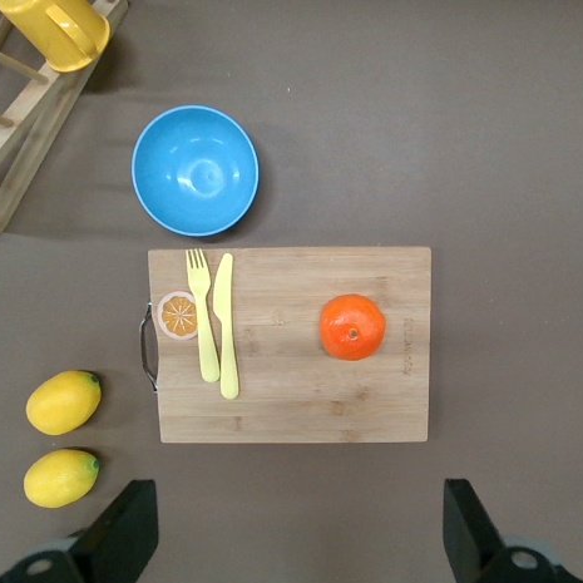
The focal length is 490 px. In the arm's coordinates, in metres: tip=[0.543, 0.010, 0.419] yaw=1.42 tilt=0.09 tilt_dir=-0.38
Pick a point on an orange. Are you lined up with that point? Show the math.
Orange: at (351, 319)
Where the gripper would land: (330, 302)
Offset right in the picture ≈ 0.023 m
Offset up in the picture ≈ -0.015 m
Picture right, in the arm's axes = (cos(yaw), sin(yaw)) = (cos(1.42), sin(1.42)) = (0.150, 0.989)
Picture up, in the arm's axes = (-sin(yaw), cos(yaw)) = (-0.989, 0.150)
Move = offset right · picture right + offset up · picture up = 0.023 · (0.150, 0.989) + (-0.015) · (-0.989, 0.150) = (0.018, 0.020) m
Target = tip + move = (0.543, 0.010) + (0.018, 0.020) = (0.561, 0.030) m
Length of the move = √(0.018² + 0.020²) = 0.027 m
Lined up (within 0.02 m)? 0.027 ≥ 0.02, so no
